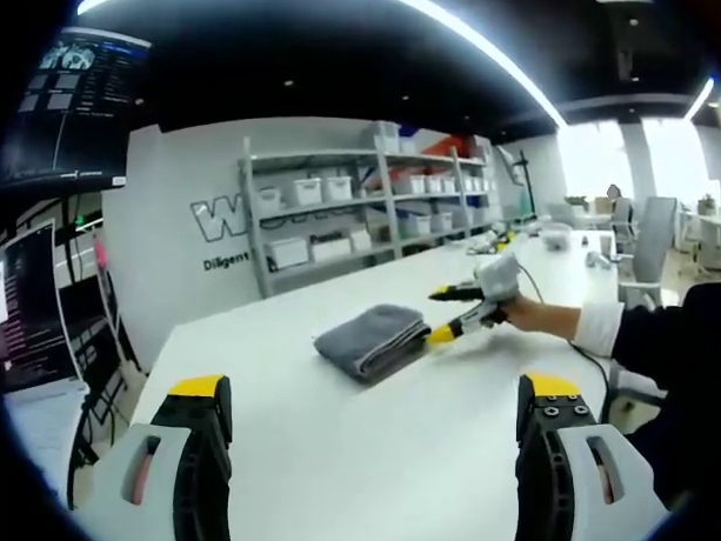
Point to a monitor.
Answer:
(32, 316)

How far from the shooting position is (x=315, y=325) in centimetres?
69.6

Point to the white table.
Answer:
[342, 458]

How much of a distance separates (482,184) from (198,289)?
463.8 cm

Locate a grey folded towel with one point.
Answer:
[372,336]

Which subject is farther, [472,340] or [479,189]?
[479,189]

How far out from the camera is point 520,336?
15.57 inches

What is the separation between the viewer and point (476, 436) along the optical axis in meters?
0.218

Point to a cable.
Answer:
[531,278]

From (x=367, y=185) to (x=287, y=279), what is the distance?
1.683 metres

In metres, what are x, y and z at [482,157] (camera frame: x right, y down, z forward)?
(2.475, -2.321, 4.280)

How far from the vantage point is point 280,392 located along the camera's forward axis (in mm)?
388

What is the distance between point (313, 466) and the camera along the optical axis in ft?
0.731

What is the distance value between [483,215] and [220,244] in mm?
4221

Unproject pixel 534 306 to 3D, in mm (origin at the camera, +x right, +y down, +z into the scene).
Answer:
(296, 62, 348)

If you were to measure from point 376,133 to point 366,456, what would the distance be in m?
3.182

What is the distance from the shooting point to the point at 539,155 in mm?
4457

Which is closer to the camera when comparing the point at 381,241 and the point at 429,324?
the point at 429,324

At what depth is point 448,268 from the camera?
3.480 feet

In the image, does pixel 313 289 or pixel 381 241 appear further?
pixel 381 241

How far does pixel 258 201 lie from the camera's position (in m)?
2.158
